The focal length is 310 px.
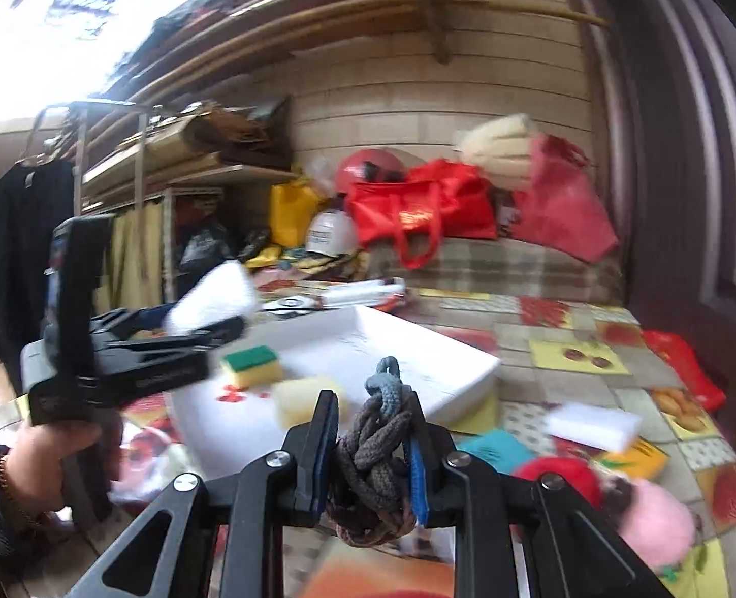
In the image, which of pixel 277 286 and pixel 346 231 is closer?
pixel 277 286

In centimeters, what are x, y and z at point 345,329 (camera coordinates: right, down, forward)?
(-3.4, 4.7, 47.3)

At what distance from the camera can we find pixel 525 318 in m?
0.528

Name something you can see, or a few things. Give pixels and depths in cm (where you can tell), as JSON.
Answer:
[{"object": "pink pom-pom", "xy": [656, 518]}, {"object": "green-topped sponge", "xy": [250, 366], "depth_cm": 31.4}, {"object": "pale yellow sponge", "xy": [305, 396], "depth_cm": 26.6}]

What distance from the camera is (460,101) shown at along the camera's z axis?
964 millimetres

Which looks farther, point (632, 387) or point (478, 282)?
point (478, 282)

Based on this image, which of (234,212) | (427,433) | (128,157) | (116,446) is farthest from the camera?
(234,212)

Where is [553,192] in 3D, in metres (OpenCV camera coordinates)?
(0.469, -0.279, 0.664)

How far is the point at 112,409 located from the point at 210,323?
0.344 feet

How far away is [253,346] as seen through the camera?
1.252 feet

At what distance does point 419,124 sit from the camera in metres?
1.036

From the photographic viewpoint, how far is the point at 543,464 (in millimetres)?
157

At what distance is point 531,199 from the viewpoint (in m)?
0.694

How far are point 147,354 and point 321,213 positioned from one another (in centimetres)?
95.9

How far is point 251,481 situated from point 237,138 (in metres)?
1.144

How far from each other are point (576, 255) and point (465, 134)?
62.9 cm

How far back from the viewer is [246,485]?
2.45 inches

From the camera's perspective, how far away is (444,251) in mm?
796
